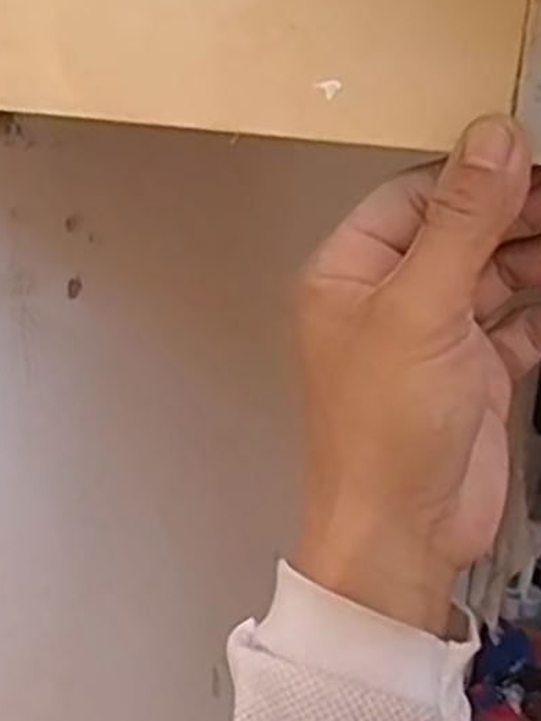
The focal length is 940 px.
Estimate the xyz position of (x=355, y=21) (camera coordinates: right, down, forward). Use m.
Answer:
(0.024, -0.098, 0.278)

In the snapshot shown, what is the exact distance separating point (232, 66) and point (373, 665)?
0.18m

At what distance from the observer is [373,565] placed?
261mm

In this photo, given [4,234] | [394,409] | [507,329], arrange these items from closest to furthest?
[394,409] → [507,329] → [4,234]

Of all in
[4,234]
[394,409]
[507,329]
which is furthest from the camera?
[4,234]

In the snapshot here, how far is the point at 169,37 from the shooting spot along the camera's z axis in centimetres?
29.6

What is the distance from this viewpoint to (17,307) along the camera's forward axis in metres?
0.56

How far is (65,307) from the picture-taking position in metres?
0.61

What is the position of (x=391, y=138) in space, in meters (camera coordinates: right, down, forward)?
(0.035, -0.066, 0.283)

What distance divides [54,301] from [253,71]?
0.34 meters

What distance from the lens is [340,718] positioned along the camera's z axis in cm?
25.3

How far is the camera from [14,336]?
0.57 metres

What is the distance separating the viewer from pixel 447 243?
0.25m

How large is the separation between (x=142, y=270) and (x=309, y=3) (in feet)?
1.26

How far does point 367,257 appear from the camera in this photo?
292 mm

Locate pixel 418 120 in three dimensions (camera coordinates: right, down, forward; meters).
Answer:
(0.043, -0.070, 0.279)

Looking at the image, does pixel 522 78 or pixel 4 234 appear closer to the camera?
pixel 522 78

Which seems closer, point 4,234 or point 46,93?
point 46,93

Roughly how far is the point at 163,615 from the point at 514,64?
2.025 ft

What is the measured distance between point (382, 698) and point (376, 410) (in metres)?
0.08

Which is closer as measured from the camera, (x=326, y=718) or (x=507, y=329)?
(x=326, y=718)

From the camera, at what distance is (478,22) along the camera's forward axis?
26.6 cm

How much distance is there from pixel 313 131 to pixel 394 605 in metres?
0.14
